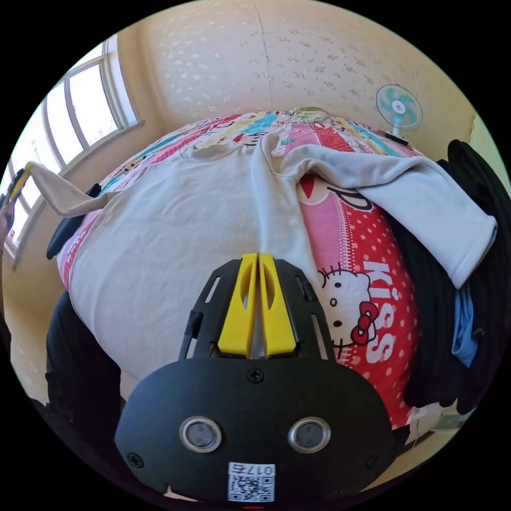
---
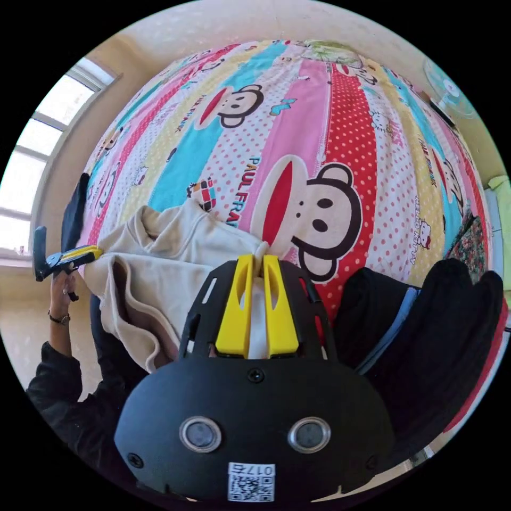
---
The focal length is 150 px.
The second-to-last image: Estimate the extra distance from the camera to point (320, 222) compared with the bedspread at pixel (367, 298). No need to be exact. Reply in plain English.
Looks like 72 millimeters.
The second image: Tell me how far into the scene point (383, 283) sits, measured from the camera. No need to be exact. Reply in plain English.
Its depth is about 177 millimeters.
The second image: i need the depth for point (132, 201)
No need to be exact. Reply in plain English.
Roughly 317 millimeters.
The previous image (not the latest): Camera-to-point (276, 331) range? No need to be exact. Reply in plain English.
Estimated at 66 millimeters.
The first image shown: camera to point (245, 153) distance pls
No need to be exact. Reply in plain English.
I'd estimate 387 millimeters.
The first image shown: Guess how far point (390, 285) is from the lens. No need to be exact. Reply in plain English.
I'd estimate 144 millimeters.
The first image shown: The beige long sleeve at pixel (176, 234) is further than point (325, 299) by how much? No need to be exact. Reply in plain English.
Something like 73 millimeters.
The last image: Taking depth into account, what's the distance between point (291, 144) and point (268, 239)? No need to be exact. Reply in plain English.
Roughly 223 millimeters.
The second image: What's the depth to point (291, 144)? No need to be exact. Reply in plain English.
I'd estimate 266 millimeters.
